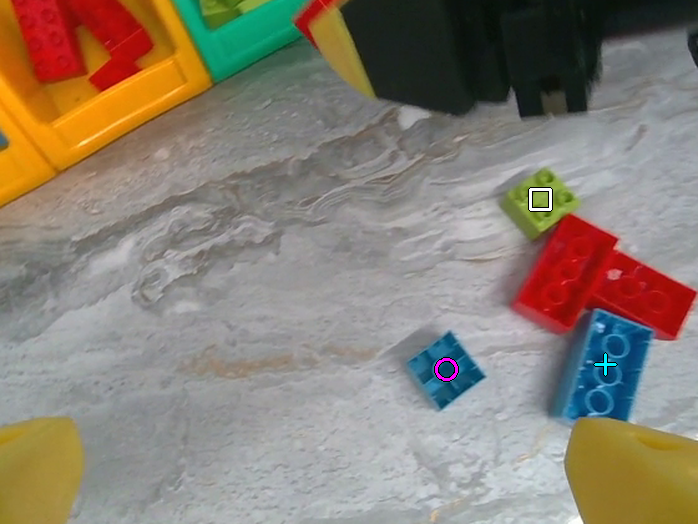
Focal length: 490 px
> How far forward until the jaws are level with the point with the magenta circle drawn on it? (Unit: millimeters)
Something like 149 millimeters.
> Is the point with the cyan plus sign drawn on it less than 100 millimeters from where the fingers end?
No
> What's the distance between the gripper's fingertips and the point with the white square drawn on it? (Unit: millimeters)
Roughly 254 millimeters.
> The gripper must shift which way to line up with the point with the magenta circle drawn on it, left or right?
It's right for the point with the magenta circle drawn on it.
